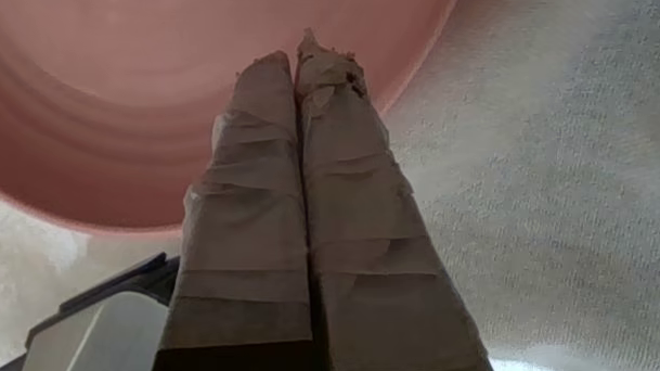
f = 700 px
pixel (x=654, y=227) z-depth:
0.15 m
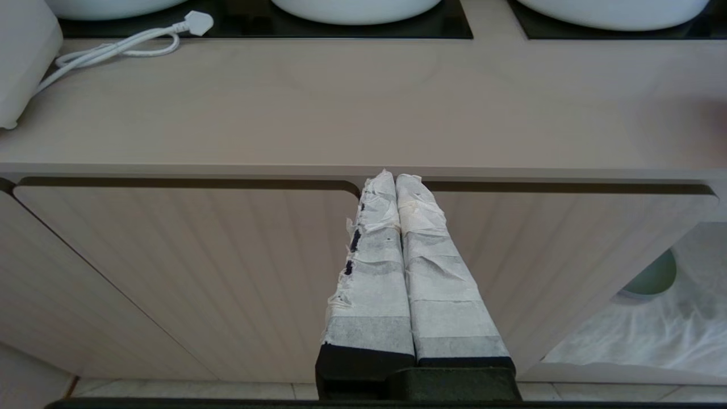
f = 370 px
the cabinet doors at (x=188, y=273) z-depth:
0.57 m
